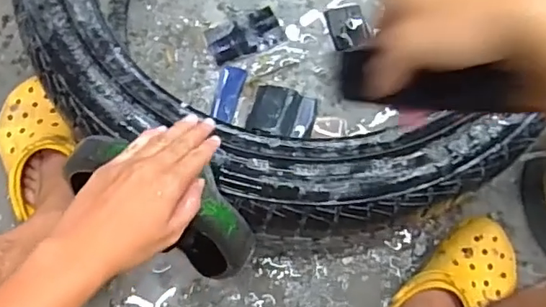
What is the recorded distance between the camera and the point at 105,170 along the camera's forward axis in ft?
1.416

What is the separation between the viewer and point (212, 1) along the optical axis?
845 mm

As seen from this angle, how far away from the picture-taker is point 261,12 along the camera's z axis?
0.840 metres

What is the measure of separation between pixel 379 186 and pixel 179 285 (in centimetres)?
33.7

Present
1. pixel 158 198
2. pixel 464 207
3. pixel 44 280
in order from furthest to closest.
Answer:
pixel 464 207, pixel 158 198, pixel 44 280

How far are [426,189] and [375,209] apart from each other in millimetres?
53

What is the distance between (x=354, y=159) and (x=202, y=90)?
0.350 metres

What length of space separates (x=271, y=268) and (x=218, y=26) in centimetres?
37.4

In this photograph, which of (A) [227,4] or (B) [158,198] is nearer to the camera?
(B) [158,198]

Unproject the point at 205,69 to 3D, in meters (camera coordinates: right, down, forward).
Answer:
(-0.103, -0.129, 0.816)

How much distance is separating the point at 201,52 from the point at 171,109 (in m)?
0.304

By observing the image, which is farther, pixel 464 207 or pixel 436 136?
pixel 464 207

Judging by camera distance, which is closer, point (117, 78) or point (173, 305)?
point (117, 78)

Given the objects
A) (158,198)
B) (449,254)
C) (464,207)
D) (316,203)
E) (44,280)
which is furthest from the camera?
(464,207)

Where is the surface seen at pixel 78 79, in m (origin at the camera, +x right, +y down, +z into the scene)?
(-0.193, -0.074, 0.535)

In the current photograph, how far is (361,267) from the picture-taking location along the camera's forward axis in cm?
73.9

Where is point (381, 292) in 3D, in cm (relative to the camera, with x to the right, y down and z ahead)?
(14.5, 18.5, 73.3)

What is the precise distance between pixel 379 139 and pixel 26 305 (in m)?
0.343

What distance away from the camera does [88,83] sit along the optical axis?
0.533m

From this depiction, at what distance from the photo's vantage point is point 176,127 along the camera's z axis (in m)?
0.483

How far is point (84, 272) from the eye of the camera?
0.371 meters

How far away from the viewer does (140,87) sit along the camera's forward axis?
543mm

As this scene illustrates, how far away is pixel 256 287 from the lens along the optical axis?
2.377 ft
